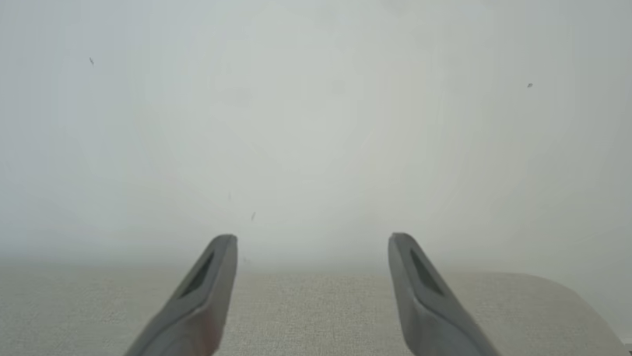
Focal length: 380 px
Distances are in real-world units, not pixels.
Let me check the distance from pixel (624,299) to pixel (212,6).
around 77.6 cm
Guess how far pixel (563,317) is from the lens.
around 40.9 cm
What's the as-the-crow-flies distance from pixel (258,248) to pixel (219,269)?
around 53.8 cm
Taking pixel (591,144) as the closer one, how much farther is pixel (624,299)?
around 11.0 cm
